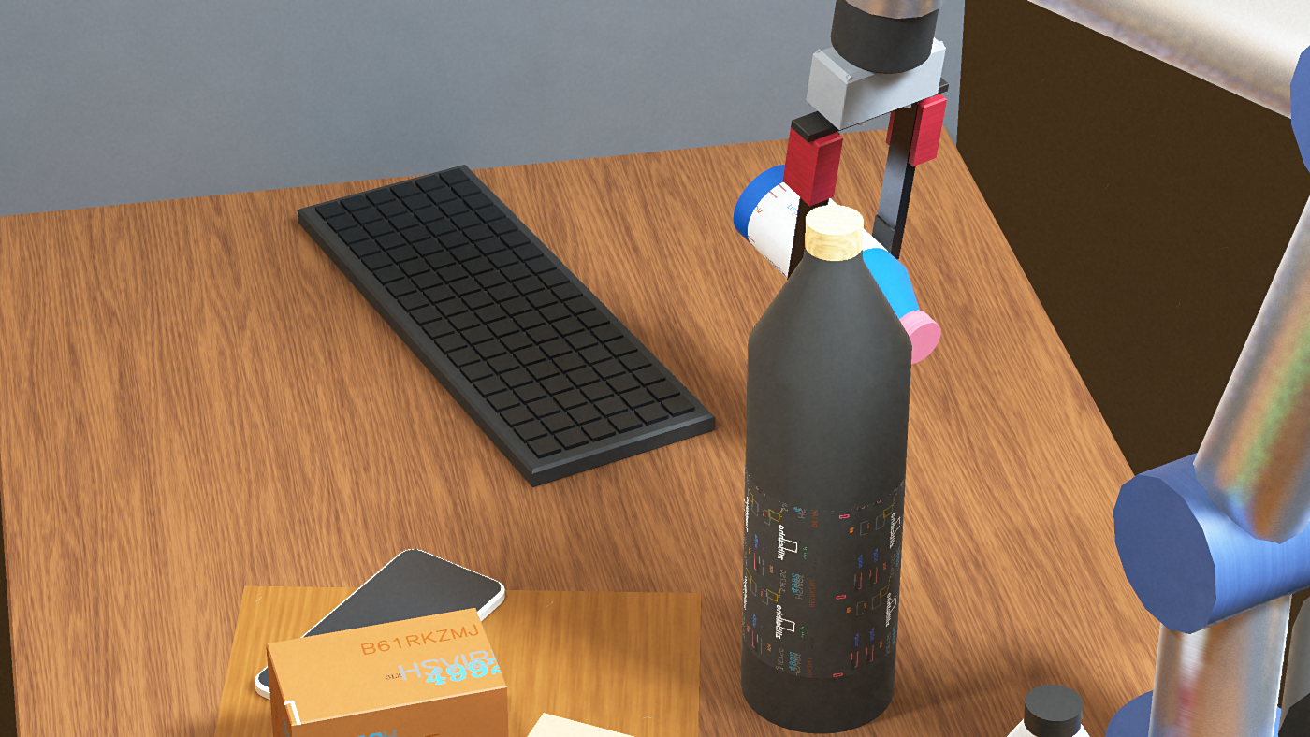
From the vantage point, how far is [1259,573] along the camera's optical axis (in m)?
1.740

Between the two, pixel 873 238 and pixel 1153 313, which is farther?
pixel 1153 313

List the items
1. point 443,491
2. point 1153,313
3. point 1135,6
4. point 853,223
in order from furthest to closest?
point 1153,313 > point 443,491 > point 853,223 > point 1135,6

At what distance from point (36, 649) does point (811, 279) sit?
0.525m

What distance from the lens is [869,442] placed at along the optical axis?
181.8 centimetres

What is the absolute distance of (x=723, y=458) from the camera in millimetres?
2145

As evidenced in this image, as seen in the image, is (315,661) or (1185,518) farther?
(315,661)

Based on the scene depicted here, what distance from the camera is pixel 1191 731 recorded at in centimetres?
182.0

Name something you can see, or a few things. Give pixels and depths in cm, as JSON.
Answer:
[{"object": "bottle", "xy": [824, 489], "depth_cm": 182.8}]

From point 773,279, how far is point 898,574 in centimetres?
46.0

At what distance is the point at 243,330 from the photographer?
2.266 meters

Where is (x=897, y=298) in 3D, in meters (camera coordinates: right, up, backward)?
(0.144, 0.041, -2.029)

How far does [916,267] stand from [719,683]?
471mm

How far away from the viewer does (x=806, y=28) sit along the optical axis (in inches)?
95.72

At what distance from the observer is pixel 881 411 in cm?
181.1

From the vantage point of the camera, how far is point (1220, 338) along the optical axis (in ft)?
11.349

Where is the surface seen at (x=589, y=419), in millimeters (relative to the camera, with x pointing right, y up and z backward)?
(-41, -32, -2151)

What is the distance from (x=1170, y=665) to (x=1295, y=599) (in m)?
1.325
